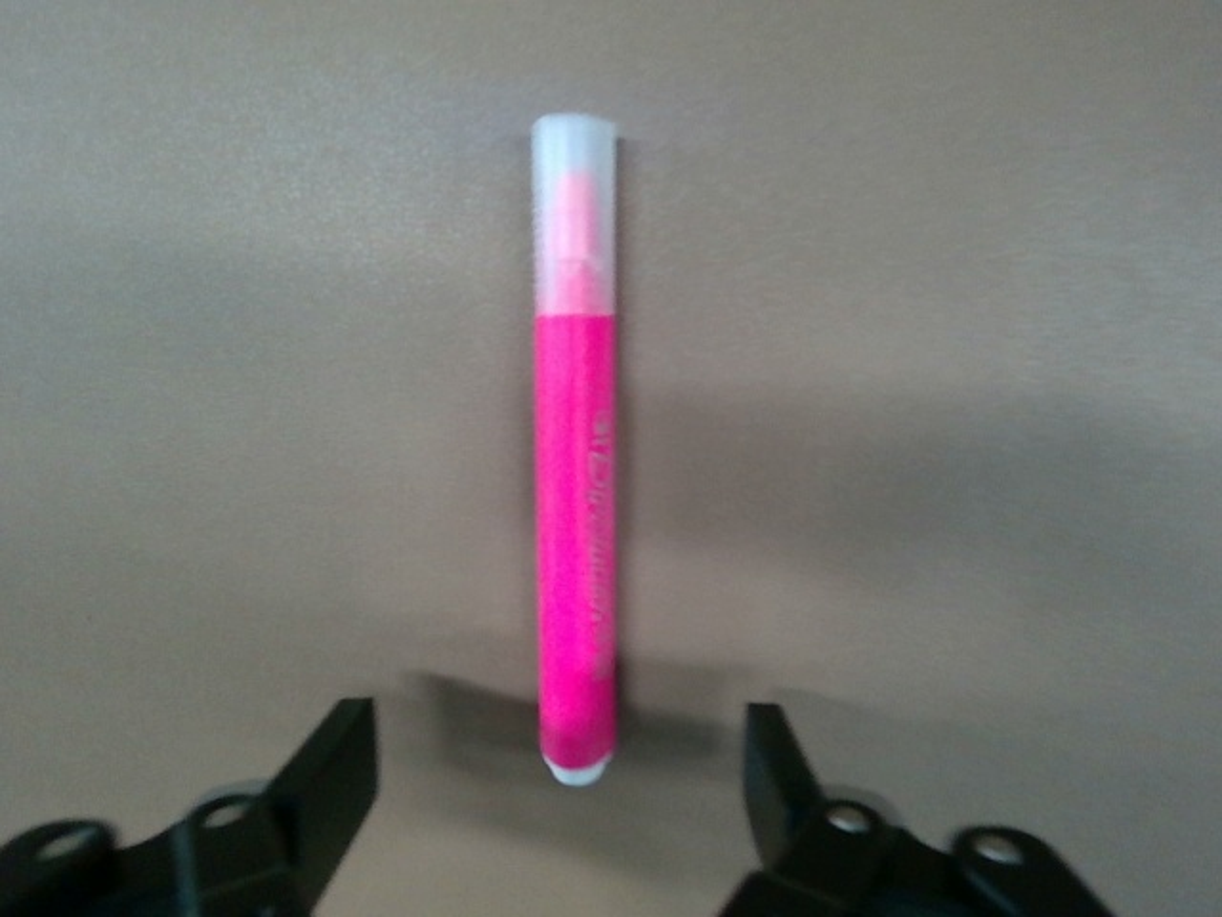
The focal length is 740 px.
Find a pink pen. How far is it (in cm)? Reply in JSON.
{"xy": [575, 144], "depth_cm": 13.2}
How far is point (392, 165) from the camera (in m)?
0.14
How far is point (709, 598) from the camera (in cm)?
15.6
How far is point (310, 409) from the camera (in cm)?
15.7
